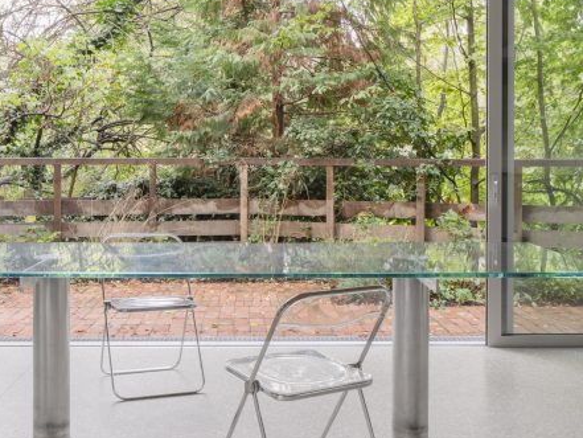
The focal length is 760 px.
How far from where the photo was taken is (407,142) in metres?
7.30

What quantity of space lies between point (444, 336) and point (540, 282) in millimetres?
730

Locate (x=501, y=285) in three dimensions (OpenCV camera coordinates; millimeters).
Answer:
(1254, 390, 4754)

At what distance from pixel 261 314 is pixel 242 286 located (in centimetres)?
96

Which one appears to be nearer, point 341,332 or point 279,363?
point 279,363

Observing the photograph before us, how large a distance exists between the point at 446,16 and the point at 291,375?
5.53 m

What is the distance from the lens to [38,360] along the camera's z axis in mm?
2962

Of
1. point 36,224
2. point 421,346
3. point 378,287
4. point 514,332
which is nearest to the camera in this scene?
point 378,287

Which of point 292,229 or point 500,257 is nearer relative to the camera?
point 500,257

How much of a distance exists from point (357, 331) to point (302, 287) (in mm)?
1398

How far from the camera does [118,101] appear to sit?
23.9 feet

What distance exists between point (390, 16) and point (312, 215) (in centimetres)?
214

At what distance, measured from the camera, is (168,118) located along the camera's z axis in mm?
7415

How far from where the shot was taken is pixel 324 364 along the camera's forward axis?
280 cm

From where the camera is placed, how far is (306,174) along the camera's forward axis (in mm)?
7344

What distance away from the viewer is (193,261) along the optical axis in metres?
2.85

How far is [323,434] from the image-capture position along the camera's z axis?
9.79 feet

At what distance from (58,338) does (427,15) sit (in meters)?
5.53

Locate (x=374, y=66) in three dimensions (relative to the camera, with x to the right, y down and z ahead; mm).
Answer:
(808, -1491, 7449)

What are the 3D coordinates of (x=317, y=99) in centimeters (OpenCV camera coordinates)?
(26, -118, 752)

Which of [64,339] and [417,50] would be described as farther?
[417,50]

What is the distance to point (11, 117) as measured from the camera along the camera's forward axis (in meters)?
6.97

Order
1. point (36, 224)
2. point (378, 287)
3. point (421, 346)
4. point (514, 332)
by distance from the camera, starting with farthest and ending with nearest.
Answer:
point (36, 224) → point (514, 332) → point (421, 346) → point (378, 287)
